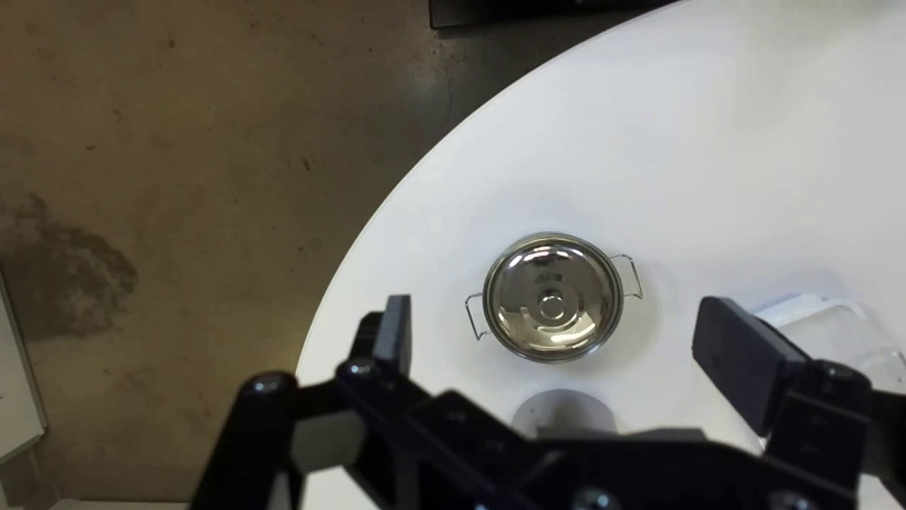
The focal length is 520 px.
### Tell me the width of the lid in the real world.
That'd be about 9.2 cm.

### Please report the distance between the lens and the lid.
That's 34.3 cm.

